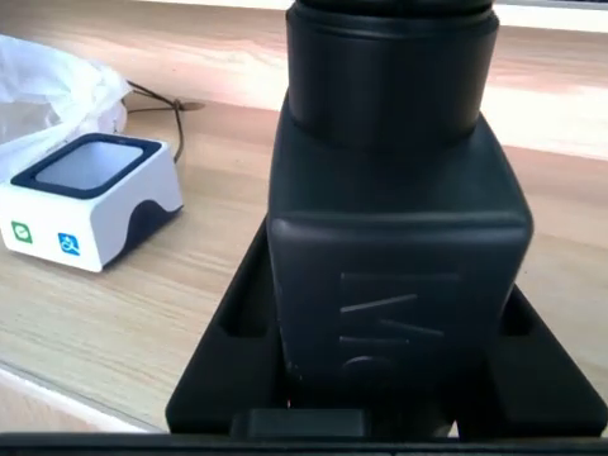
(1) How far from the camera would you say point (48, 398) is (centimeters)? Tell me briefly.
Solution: The z-distance from the camera to point (48, 398) is 25.0 centimeters.
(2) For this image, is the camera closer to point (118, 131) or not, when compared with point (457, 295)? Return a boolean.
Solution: False
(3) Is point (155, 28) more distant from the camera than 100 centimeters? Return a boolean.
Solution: False
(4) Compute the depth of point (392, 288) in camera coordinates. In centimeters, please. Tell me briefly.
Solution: Point (392, 288) lies at roughly 6.0 centimeters from the camera.
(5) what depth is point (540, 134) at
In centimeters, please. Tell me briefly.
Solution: Measured from the camera, point (540, 134) is 51.6 centimeters away.
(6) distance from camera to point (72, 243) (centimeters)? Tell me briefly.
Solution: From where the picture was taken, point (72, 243) is about 32.1 centimeters away.
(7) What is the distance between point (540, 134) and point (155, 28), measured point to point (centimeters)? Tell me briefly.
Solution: Going straight from point (540, 134) to point (155, 28) covers 60.9 centimeters.
